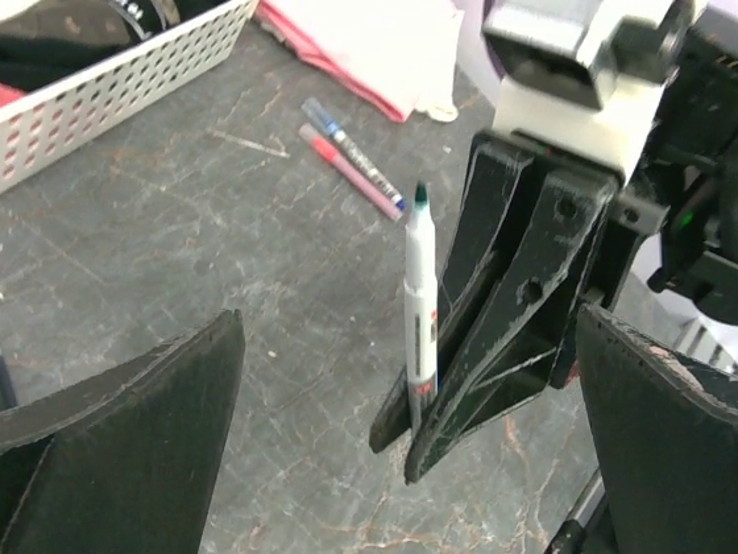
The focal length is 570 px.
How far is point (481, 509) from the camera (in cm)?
39.9
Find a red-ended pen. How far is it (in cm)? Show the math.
Position in the image: (307, 132)
Opposite edges: (302, 127), (398, 219)
Size in pixels = √((398 − 302)² + (219 − 127)²) = 133 px
Real size ≈ 11.8 cm
Distance = focal length × real size ÷ size in pixels = 570 × 11.8 ÷ 133 = 50.6 cm
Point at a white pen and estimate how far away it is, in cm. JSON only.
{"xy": [421, 280], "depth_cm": 16.5}
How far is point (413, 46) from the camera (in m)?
0.639
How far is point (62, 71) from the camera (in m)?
0.311
